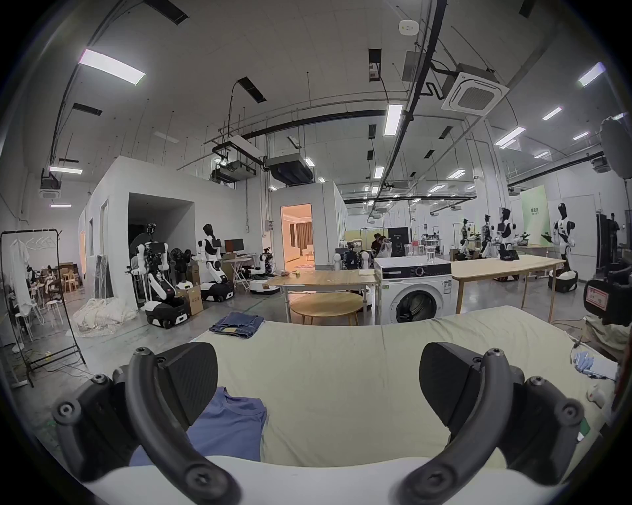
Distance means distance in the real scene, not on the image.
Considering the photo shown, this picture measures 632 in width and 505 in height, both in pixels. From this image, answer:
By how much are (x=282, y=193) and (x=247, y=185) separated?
4.291 feet

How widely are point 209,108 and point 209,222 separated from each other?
3.495m

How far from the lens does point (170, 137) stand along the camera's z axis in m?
4.549

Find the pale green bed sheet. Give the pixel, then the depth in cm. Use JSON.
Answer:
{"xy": [341, 377], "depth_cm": 57.9}

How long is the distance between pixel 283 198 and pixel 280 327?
241.66 inches

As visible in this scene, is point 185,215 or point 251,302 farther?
point 185,215

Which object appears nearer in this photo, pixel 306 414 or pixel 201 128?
pixel 306 414

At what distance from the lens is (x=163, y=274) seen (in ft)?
7.374

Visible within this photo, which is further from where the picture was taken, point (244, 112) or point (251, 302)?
point (244, 112)

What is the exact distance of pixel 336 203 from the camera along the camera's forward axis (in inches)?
257.23

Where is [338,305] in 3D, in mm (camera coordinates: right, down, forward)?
(220, 514, 1764)

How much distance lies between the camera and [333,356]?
0.724 metres

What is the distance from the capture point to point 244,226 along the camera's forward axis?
6187 millimetres

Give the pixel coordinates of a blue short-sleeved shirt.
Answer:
(231,427)

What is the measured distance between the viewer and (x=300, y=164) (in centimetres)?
508.2

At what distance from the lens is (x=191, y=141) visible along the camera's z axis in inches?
210.77

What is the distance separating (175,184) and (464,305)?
6.399 meters

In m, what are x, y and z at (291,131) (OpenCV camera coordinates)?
(-0.923, -4.493, 6.059)

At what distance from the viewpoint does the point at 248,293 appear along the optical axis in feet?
12.863
